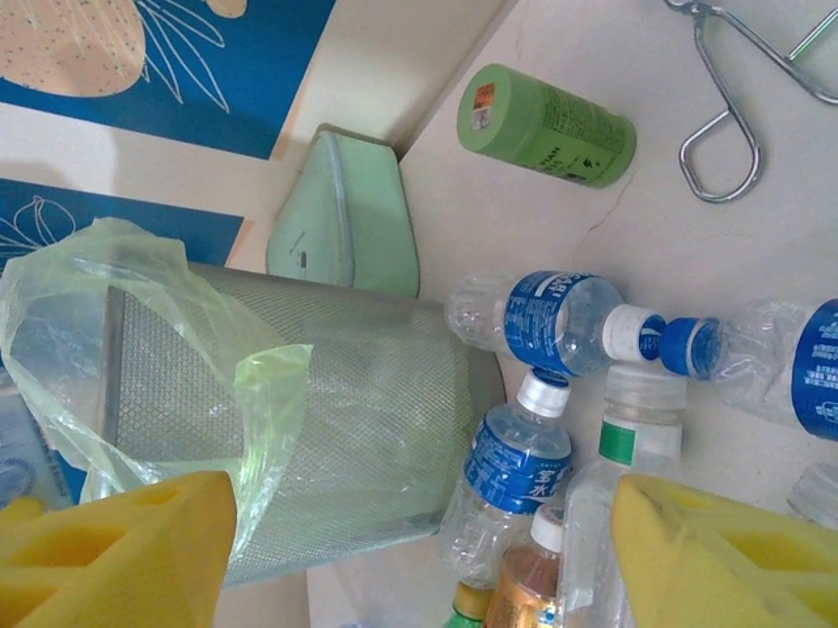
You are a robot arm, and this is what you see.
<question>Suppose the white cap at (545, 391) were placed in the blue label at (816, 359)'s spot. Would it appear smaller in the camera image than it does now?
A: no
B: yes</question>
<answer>A: no</answer>
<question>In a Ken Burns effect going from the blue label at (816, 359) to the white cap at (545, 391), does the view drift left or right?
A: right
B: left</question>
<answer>B: left</answer>
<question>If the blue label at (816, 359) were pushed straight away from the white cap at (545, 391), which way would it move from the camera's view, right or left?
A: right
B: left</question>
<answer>A: right</answer>
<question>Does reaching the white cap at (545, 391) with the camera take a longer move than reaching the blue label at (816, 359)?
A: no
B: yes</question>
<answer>B: yes</answer>
